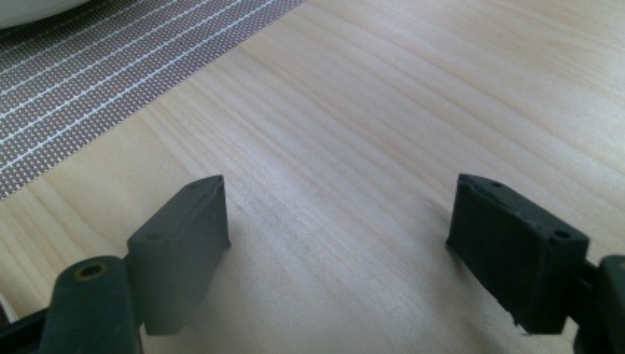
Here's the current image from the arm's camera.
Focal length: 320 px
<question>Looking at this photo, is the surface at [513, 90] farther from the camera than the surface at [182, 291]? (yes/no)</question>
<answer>Yes.</answer>
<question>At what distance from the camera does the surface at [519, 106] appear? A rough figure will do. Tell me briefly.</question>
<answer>Around 5 in.</answer>
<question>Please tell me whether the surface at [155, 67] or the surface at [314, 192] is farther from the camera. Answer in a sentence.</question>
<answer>The surface at [155, 67] is further.</answer>
